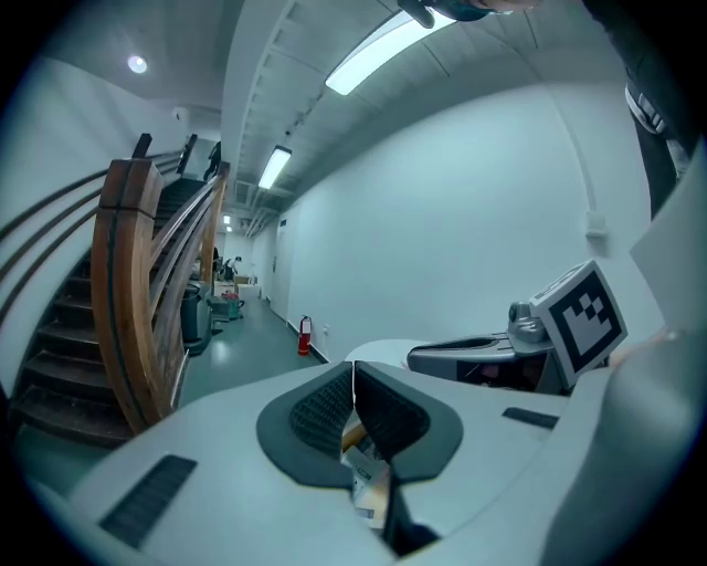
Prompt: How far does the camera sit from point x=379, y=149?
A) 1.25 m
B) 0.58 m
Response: A

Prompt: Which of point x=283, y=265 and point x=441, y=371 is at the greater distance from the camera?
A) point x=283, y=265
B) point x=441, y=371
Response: A

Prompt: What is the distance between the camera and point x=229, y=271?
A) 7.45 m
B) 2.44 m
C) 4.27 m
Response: C

